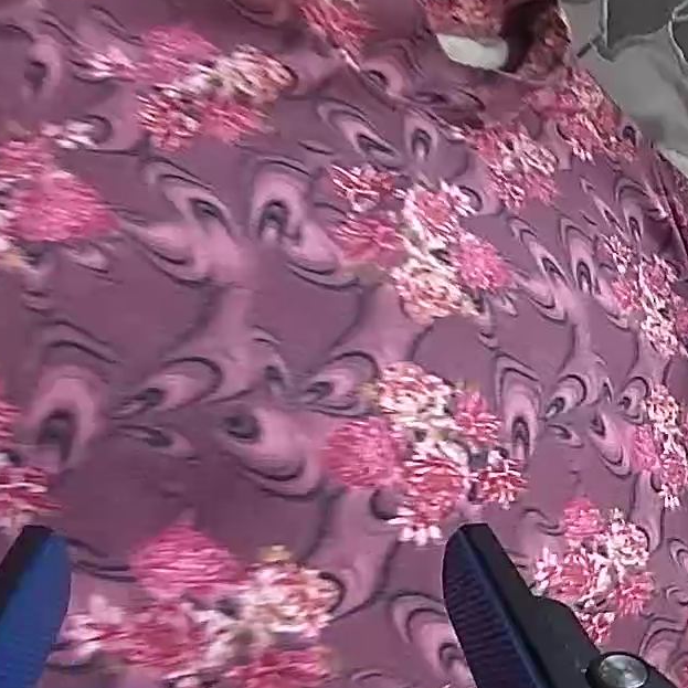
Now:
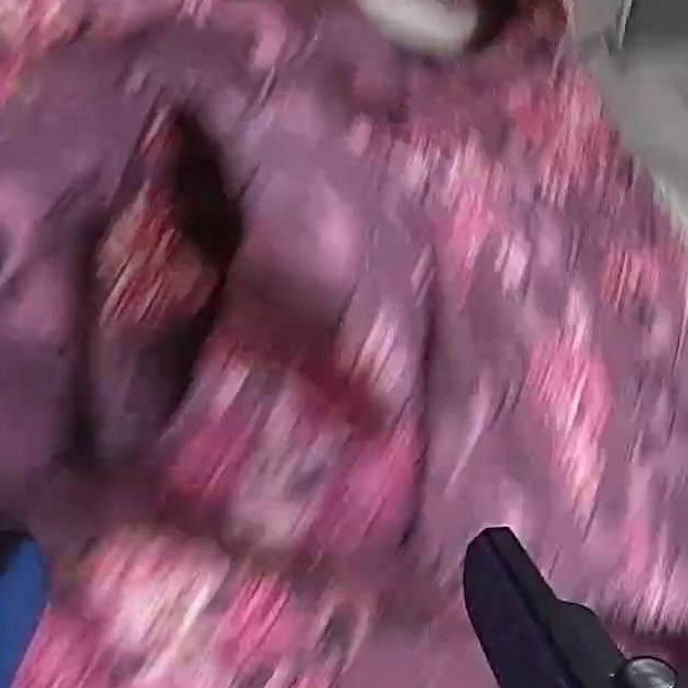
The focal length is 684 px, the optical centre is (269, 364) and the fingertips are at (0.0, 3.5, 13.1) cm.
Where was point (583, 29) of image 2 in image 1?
[579, 41]
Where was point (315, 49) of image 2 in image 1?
[420, 88]
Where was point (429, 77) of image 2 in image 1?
[490, 95]
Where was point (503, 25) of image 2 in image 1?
[526, 50]
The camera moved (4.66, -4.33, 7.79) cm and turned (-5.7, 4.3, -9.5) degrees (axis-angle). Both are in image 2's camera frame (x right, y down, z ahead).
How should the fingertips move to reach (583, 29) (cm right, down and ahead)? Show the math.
Match in image 1: (579, 41)
Lens distortion: too large to triangulate
Depth ≈ 20.7 cm
Right of the camera ≈ 11.4 cm
Down from the camera ≈ -12.1 cm
From the fingertips = (right, down, depth) - fingertips = (11.4, -12.1, 20.7) - (0.0, 3.5, 13.1) = (11.4, -15.6, 7.6) cm
Between the fingers? no
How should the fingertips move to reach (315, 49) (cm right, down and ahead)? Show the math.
Match in image 1: (420, 88)
Lens distortion: too large to triangulate
Depth ≈ 15.0 cm
Right of the camera ≈ 1.1 cm
Down from the camera ≈ -7.5 cm
From the fingertips = (right, down, depth) - fingertips = (1.1, -7.5, 15.0) - (0.0, 3.5, 13.1) = (1.1, -11.0, 1.9) cm
Between the fingers? no
